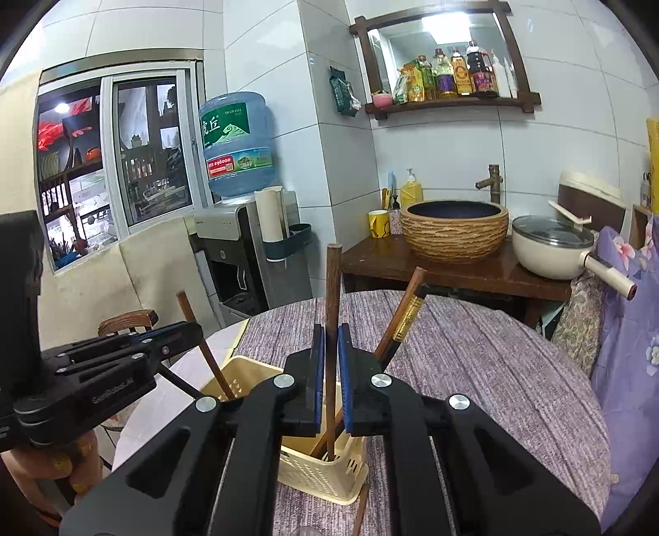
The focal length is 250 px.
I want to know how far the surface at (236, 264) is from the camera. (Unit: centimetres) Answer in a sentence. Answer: From the lens, the surface at (236, 264) is about 85.4 centimeters away.
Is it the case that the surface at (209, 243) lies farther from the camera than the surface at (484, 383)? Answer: yep
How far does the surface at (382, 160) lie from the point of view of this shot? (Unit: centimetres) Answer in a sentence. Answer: The distance from the camera to the surface at (382, 160) is 108.6 centimeters.
